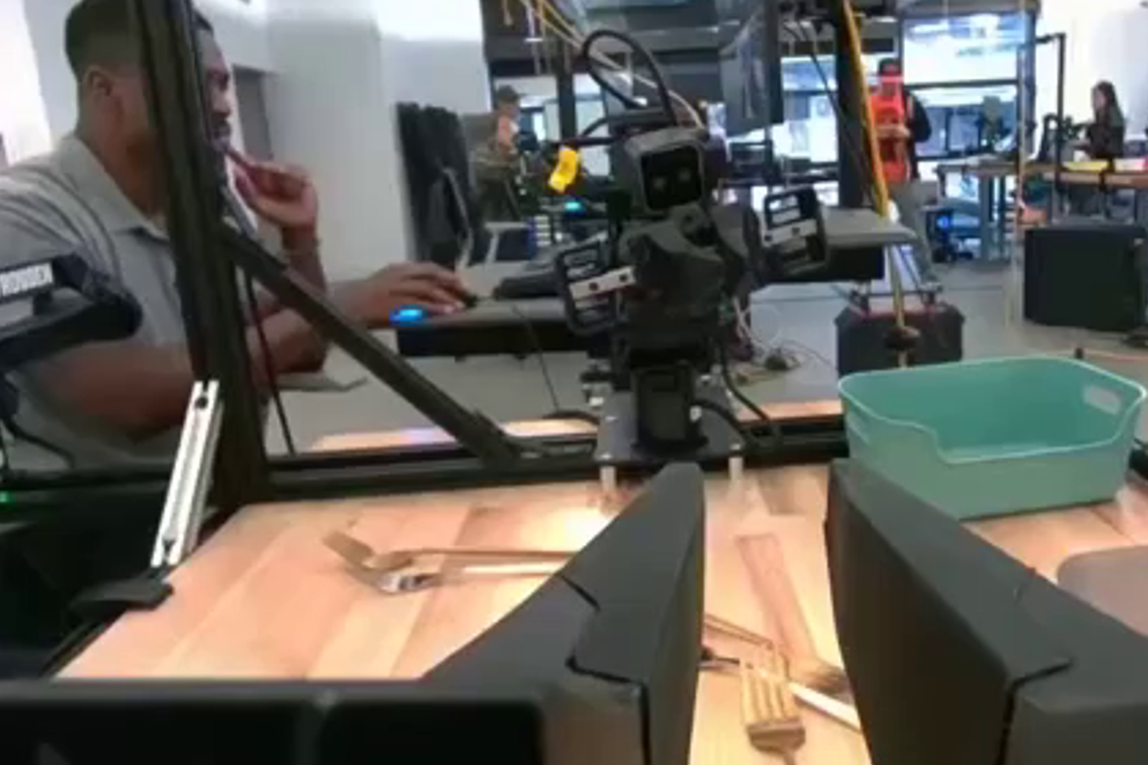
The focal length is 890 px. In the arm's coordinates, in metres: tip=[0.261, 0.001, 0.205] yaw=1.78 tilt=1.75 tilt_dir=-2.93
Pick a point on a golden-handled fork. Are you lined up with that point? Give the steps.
Golden-handled fork: pixel (771, 711)
Going straight down, the gripper lands: below the picture
Gap right in the picture ≈ 0.019 m
Gap up in the picture ≈ 0.286 m
Picture right, in the arm's axes = (cos(yaw), sin(yaw)) = (cos(1.78), sin(1.78)) = (-0.208, 0.978)
Picture up, in the arm's axes = (-sin(yaw), cos(yaw)) = (-0.978, -0.208)
Move = gap right × picture right + gap up × picture up = 0.019 × (-0.208, 0.978) + 0.286 × (-0.978, -0.208) = (-0.284, -0.041) m
New position = tip + move = (0.261, 0.001) + (-0.284, -0.041) = (-0.023, -0.040) m
Length of the move = √((-0.284)² + (-0.041)²) = 0.287 m
Lined up (within 0.02 m)? 0.287 ≥ 0.02, so no
